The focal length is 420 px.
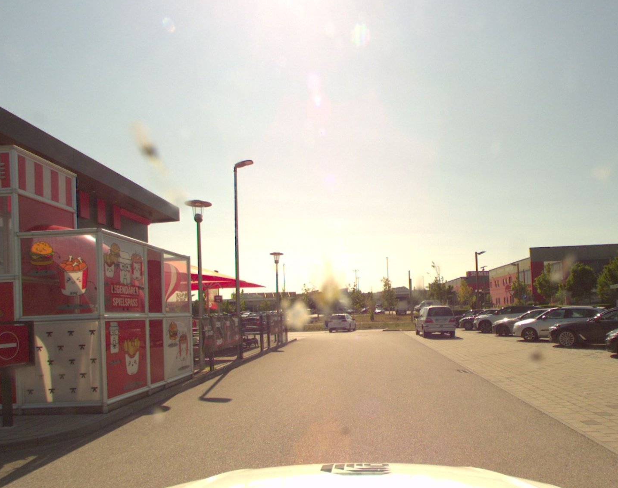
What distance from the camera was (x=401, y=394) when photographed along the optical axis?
23.1 feet

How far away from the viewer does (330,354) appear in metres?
13.7

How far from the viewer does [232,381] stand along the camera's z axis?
28.4 feet

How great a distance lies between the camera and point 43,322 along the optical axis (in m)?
6.18

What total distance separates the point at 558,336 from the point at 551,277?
199 ft

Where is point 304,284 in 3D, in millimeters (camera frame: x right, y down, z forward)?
(-287, 4208, 43862)

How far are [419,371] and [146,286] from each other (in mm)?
6295

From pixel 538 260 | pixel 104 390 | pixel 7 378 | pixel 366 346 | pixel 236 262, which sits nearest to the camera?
pixel 7 378

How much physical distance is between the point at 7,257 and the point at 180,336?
307 centimetres

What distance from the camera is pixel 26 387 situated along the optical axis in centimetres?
606

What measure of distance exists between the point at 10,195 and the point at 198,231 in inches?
176

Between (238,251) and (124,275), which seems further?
(238,251)

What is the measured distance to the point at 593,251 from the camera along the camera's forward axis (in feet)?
238

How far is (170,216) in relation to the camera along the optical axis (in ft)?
67.8

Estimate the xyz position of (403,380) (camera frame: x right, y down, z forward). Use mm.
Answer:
(2000, 2852, 8400)

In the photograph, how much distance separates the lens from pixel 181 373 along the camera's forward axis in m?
8.28

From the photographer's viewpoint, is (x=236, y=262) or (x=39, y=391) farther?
(x=236, y=262)

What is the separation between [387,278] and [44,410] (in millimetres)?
65739

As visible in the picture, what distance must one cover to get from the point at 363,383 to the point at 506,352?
25.4 ft

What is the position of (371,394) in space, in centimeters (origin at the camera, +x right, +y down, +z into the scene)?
(111, 263, 706)

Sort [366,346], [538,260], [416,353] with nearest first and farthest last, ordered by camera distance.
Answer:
[416,353] < [366,346] < [538,260]

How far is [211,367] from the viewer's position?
982cm

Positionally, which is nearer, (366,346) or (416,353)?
(416,353)
